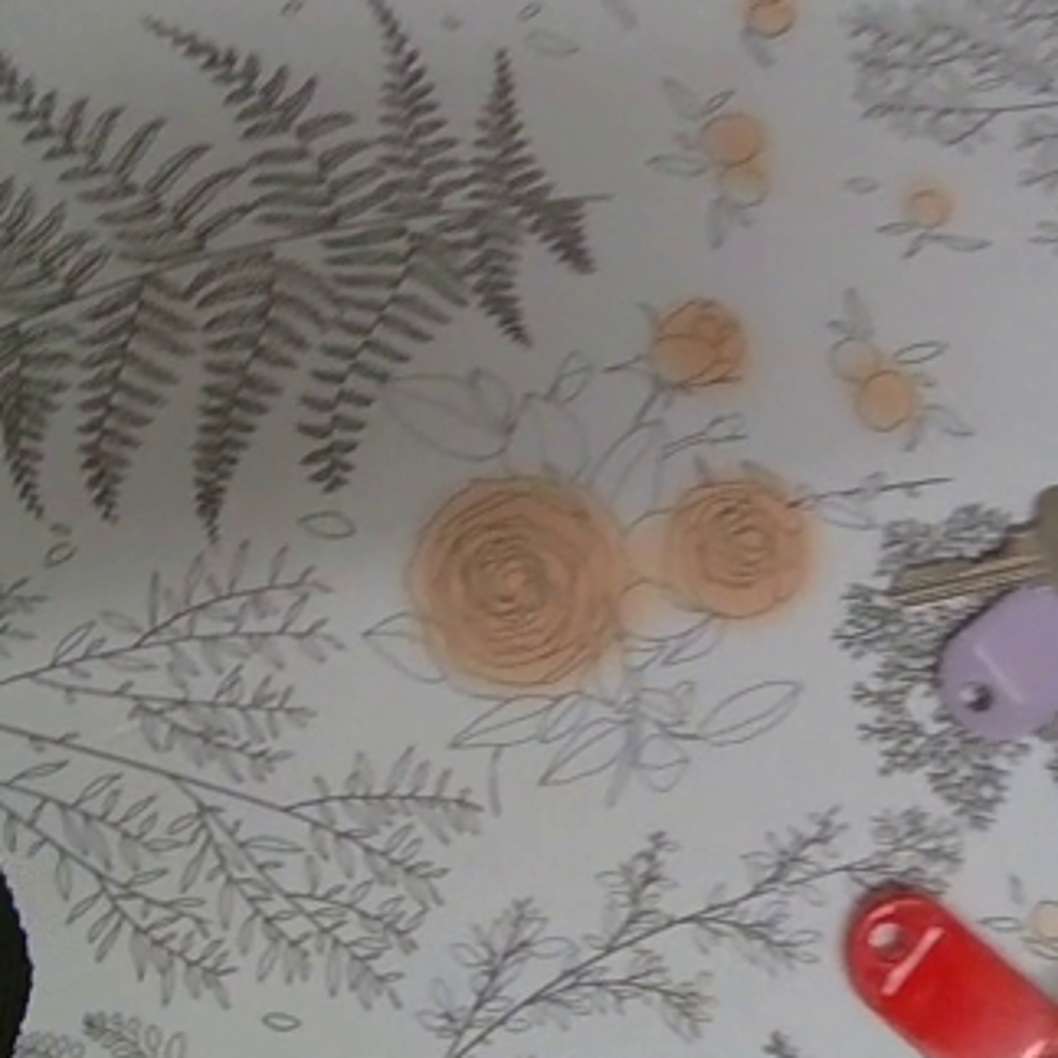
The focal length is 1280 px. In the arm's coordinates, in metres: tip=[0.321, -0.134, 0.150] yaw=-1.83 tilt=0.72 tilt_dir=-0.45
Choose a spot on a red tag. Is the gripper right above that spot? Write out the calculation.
Red tag: at (981, 1020)
Going straight down, the gripper lands at: (513, 836)
Gap right in the image ≈ 0.083 m
Gap up in the image ≈ -0.034 m
Image right, in the arm's axes = (cos(yaw), sin(yaw)) = (cos(-1.83), sin(-1.83)) = (-0.256, -0.967)
Image up, in the arm's axes = (-sin(yaw), cos(yaw)) = (0.967, -0.256)
Move = gap right × image right + gap up × image up = 0.083 × (-0.256, -0.967) + (-0.034) × (0.967, -0.256) = (-0.054, -0.072) m
New position = tip + move = (0.321, -0.134) + (-0.054, -0.072) = (0.267, -0.206) m
Length of the move = √((-0.054)² + (-0.072)²) = 0.090 m
Lined up (within 0.02 m)? 0.090 ≥ 0.02, so no
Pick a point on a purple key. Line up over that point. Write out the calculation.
Purple key: at (1033, 650)
Going straight down, the gripper lands at: (513, 836)
Gap right in the image ≈ 0.098 m
Gap up in the image ≈ 0.032 m
Image right, in the arm's axes = (cos(yaw), sin(yaw)) = (cos(-1.83), sin(-1.83)) = (-0.256, -0.967)
Image up, in the arm's axes = (-sin(yaw), cos(yaw)) = (0.967, -0.256)
Move = gap right × image right + gap up × image up = 0.098 × (-0.256, -0.967) + 0.032 × (0.967, -0.256) = (0.006, -0.103) m
New position = tip + move = (0.321, -0.134) + (0.006, -0.103) = (0.327, -0.237) m
Length of the move = √(0.006² + (-0.103)²) = 0.103 m
Lined up before moving (within 0.02 m)? 0.103 ≥ 0.02, so no
